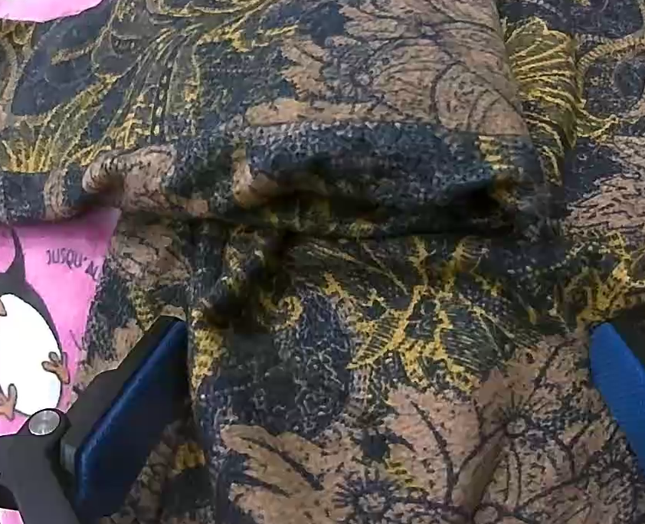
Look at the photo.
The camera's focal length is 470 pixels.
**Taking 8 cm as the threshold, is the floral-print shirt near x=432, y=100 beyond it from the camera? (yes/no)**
Yes.

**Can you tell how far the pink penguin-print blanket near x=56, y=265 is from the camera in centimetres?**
12.9 cm.

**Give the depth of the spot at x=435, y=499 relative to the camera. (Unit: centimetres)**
8.2 cm.

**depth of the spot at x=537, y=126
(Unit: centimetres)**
12.2 cm.

